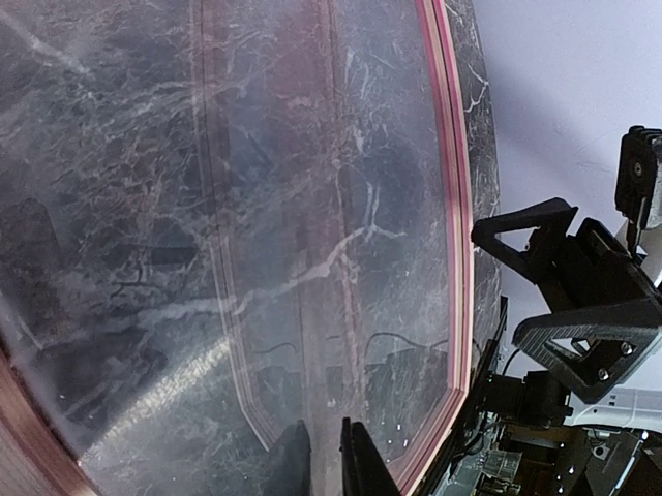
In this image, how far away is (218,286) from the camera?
0.382ft

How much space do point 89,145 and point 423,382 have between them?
0.29 metres

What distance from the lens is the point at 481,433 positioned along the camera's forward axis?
0.50 m

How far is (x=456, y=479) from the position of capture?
492mm

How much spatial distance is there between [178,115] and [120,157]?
23 millimetres

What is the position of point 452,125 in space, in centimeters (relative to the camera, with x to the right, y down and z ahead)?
(10.9, -10.3, 27.1)

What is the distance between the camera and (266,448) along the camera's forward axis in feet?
0.45

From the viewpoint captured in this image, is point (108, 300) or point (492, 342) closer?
point (108, 300)

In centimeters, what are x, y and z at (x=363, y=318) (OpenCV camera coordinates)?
(2.3, 3.8, 19.2)

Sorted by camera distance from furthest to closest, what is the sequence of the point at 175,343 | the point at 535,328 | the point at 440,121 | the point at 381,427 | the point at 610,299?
the point at 440,121, the point at 381,427, the point at 610,299, the point at 535,328, the point at 175,343

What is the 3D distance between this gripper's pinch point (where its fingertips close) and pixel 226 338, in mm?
51

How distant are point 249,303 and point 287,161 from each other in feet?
0.19

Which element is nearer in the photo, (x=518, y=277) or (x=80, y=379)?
(x=80, y=379)

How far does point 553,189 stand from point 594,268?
0.41 m

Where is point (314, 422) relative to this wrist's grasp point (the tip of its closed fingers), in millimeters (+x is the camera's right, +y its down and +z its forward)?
(-6, 33, 72)

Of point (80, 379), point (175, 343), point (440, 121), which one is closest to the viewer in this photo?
point (80, 379)

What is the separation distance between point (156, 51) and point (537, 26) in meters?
0.58

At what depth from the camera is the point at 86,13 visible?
0.07 metres

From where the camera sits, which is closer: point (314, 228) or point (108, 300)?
point (108, 300)

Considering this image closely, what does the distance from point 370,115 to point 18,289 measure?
17.9cm

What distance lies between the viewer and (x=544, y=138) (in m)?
0.48

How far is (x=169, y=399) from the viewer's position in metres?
0.10

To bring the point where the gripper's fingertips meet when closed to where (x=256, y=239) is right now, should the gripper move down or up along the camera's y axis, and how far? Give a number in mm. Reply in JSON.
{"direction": "up", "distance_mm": 58}

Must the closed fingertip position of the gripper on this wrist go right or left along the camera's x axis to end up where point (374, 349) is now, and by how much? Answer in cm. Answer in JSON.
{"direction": "right", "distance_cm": 2.9}

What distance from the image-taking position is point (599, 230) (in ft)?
0.63

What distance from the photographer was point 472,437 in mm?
476

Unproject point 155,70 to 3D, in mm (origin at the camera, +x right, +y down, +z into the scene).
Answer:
(-50, -54, 90)
